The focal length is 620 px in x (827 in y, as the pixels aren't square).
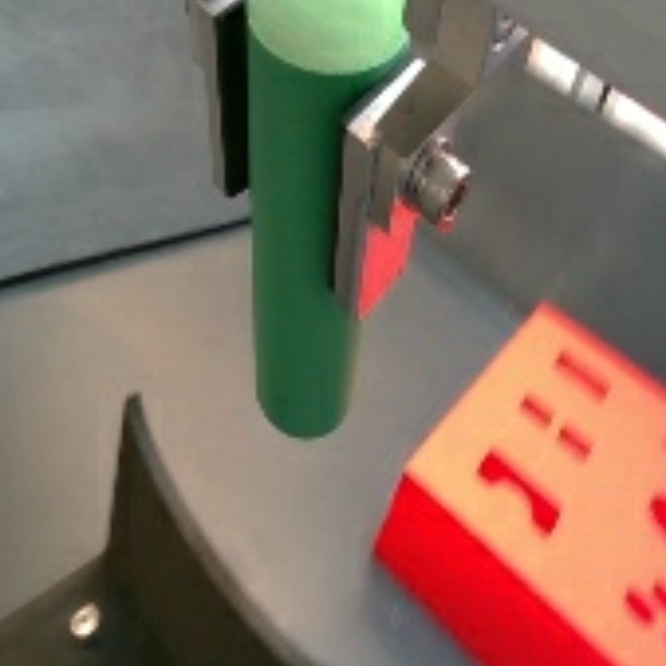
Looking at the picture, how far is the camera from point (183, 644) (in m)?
0.240

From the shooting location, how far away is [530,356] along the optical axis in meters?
0.427

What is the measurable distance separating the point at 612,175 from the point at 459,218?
5.25 inches

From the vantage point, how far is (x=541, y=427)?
0.374 meters

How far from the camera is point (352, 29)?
12.1cm

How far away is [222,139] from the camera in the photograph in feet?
0.468

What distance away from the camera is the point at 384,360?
0.459 m

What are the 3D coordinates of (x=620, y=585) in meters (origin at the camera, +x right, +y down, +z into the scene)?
(0.136, 0.090, 0.305)

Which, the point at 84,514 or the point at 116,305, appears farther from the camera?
the point at 116,305

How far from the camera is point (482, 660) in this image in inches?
12.12

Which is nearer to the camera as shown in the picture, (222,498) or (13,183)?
(222,498)

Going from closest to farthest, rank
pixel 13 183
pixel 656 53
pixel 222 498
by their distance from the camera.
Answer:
pixel 656 53 → pixel 222 498 → pixel 13 183

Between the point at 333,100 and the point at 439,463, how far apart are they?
22.5 cm

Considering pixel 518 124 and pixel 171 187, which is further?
pixel 518 124

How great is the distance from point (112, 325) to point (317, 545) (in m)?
0.167

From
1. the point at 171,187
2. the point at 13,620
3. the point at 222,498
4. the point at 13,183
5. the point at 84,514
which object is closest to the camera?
the point at 13,620

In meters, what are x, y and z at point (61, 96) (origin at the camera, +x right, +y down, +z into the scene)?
(-0.187, -0.122, 0.406)

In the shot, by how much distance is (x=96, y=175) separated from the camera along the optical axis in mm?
417

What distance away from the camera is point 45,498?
0.922ft

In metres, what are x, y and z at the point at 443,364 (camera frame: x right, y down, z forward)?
(0.084, 0.018, 0.483)

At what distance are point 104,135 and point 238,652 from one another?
0.313m

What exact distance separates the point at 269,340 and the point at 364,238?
0.049 meters

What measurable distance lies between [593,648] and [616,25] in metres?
0.259
